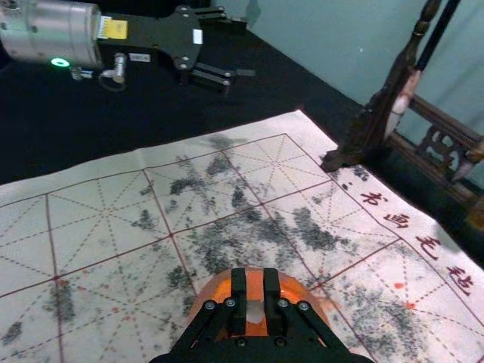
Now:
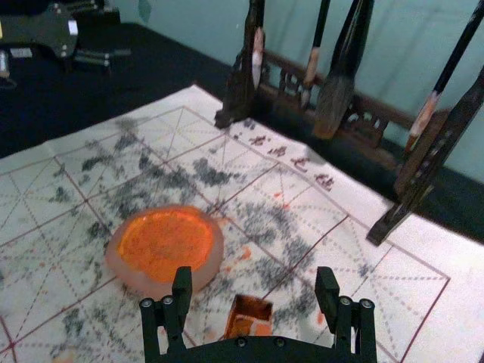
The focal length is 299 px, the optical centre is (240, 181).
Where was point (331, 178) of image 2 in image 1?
[469, 277]
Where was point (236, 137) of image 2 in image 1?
[345, 187]
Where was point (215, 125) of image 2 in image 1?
[321, 167]
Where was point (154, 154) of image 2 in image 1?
[250, 190]
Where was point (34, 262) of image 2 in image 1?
[108, 303]
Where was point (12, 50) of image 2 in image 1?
[132, 54]
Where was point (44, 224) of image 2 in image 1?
[124, 255]
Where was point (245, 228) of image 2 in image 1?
[353, 323]
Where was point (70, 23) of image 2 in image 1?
[195, 31]
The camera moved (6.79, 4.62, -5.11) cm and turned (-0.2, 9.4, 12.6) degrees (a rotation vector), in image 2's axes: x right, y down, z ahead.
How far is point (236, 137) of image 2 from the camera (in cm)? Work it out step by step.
In image 1: (345, 187)
Lens distortion: small
With the camera's turn undone = (345, 187) rotated by (0.2, -9.4, -12.6) degrees = (292, 169)
Parallax in x = 292 - 236 = 56 px
Pixels from centre = 292 - 240 = 52 px
Depth = (focal length * move right - pixels from centre * move ahead) / parallax = (299 * 6.79 - 52 * (-5.11)) / 56 = (2030.21 - (-265.72)) / 56 = 2295.93 / 56 = 41.0 cm
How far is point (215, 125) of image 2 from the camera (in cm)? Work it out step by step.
In image 1: (321, 167)
Lens distortion: small
With the camera's turn undone = (321, 167) rotated by (0.2, -9.4, -12.6) degrees = (266, 155)
Parallax in x = 266 - 215 = 51 px
Pixels from centre = 266 - 240 = 26 px
Depth = (focal length * move right - pixels from centre * move ahead) / parallax = (299 * 6.79 - 26 * (-5.11)) / 51 = (2030.21 - (-132.86)) / 51 = 2163.07 / 51 = 42.4 cm
